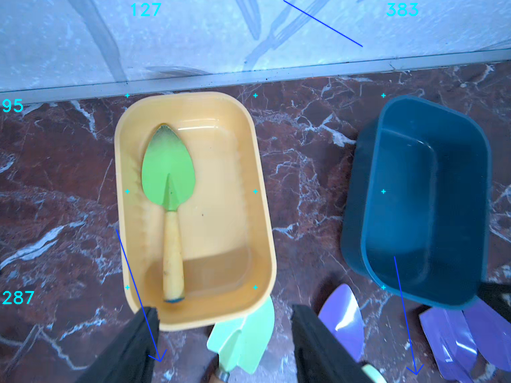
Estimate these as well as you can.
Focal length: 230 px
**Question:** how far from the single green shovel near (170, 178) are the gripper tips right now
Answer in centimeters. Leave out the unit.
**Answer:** 23.3

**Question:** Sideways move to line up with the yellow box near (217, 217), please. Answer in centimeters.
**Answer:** 0.8 to the left

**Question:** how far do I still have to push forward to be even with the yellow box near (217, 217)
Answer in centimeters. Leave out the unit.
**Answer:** 20.1

